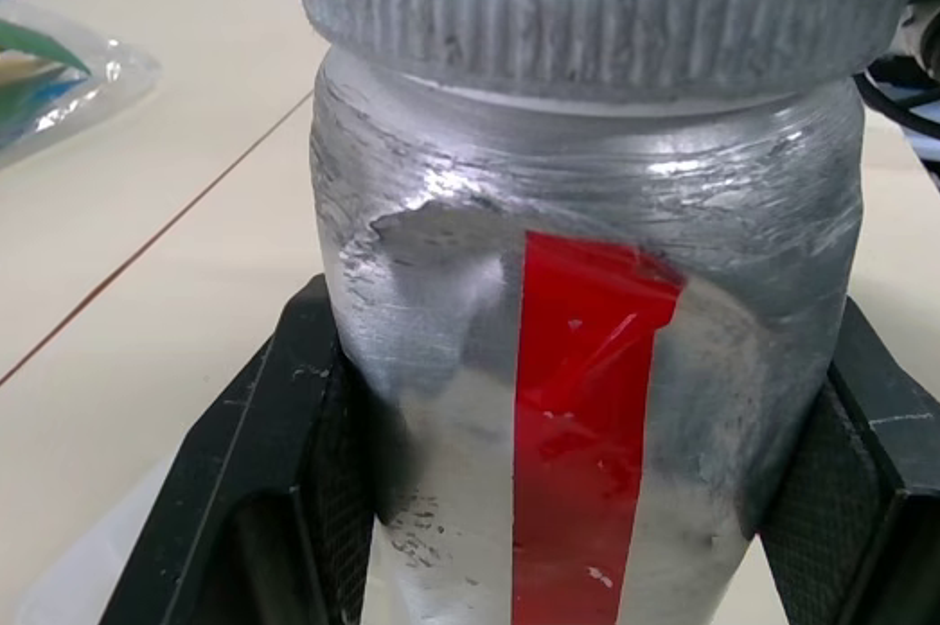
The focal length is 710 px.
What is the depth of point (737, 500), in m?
0.068
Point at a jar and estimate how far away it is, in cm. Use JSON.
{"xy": [581, 381], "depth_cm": 5.8}
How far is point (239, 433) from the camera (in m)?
0.063
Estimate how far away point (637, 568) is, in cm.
7.0
